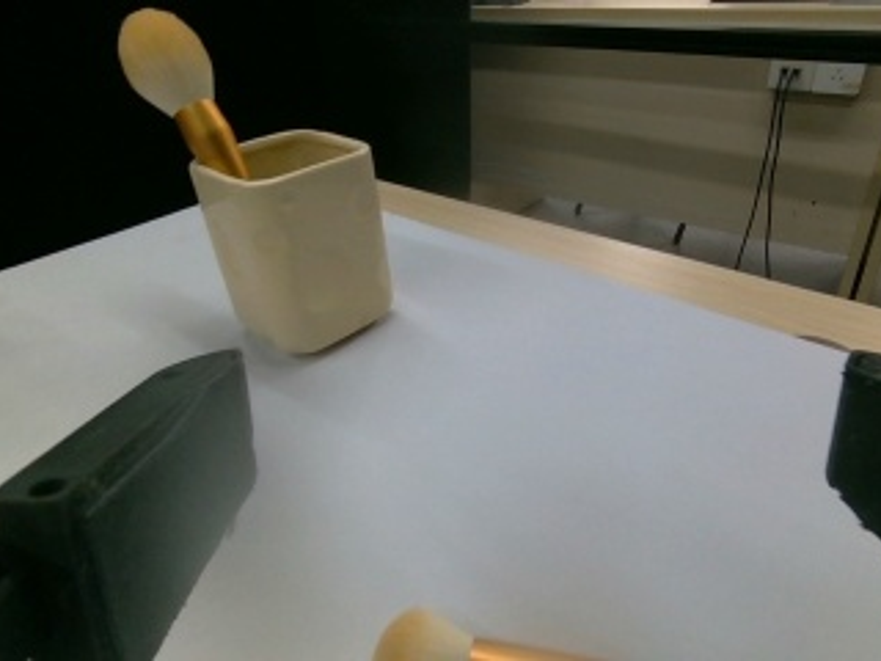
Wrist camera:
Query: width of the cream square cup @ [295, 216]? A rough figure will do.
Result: About 10 centimetres.
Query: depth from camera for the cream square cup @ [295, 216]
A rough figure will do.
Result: About 30 centimetres.
